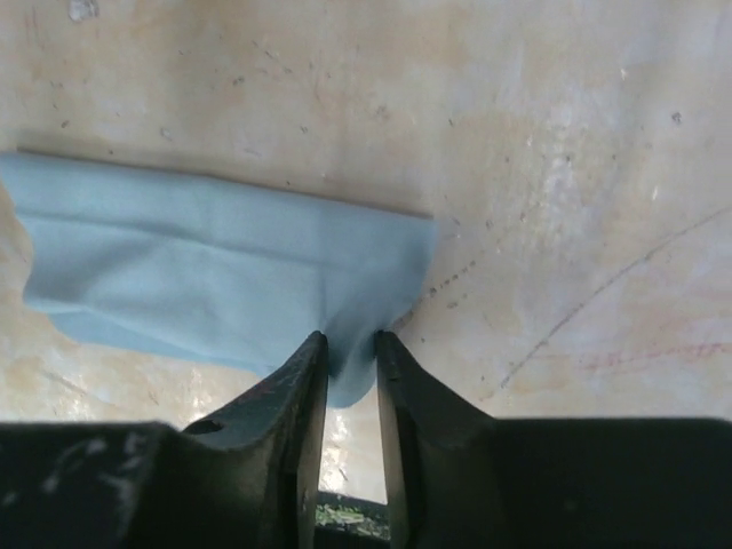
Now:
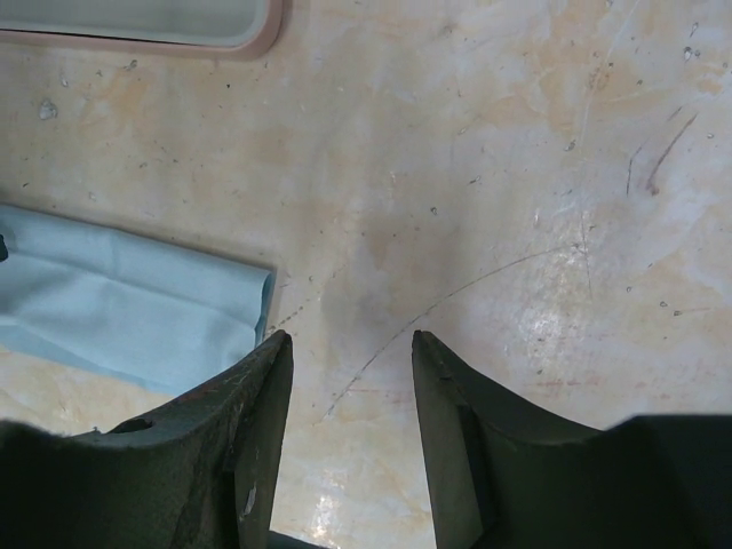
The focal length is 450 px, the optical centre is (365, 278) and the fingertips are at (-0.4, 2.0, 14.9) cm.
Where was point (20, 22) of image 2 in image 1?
out of view
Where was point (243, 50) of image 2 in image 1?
out of view
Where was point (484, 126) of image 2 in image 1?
out of view
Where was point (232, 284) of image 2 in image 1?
[379, 240]
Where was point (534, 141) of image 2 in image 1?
out of view
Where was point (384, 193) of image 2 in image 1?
[606, 98]
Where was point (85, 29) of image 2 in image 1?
out of view
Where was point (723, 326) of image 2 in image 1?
out of view
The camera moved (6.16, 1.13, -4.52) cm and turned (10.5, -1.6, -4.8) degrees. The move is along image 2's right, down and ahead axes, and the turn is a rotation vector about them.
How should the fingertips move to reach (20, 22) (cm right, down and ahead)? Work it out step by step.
Same point in image 1: out of view, so can't triangulate
Estimated depth ≈ 17.3 cm
Right of the camera ≈ -13.5 cm
Down from the camera ≈ -10.0 cm
From the fingertips = (right, down, depth) − fingertips = (-13.5, -10.0, 17.3) − (-0.4, 2.0, 14.9) = (-13.1, -12.0, 2.4) cm
Between the fingers? no
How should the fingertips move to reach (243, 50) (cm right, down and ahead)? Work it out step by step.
Same point in image 1: out of view, so can't triangulate
Estimated depth ≈ 15.5 cm
Right of the camera = (x − centre x) × depth ÷ focal length = (243 − 365) × 15.5 ÷ 450 = -4.2 cm
Down from the camera = (y − centre y) × depth ÷ focal length = (50 − 278) × 15.5 ÷ 450 = -7.9 cm
From the fingertips = (right, down, depth) − fingertips = (-4.2, -7.9, 15.5) − (-0.4, 2.0, 14.9) = (-3.8, -9.9, 0.6) cm
Between the fingers? no
